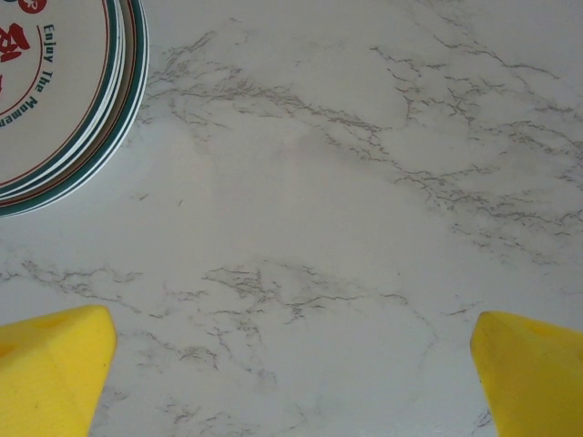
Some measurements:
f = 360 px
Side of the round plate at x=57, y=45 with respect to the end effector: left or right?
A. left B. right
A
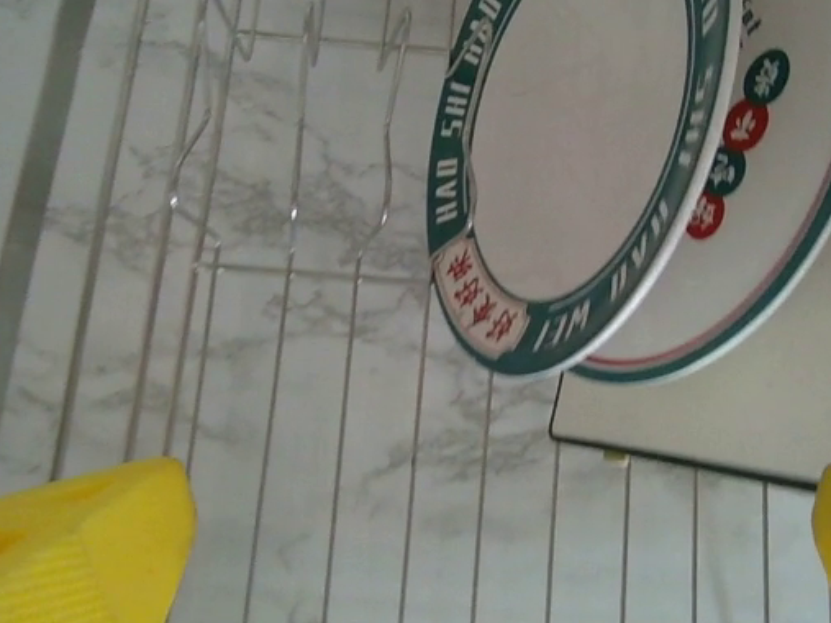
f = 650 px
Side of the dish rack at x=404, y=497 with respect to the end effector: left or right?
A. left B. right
A
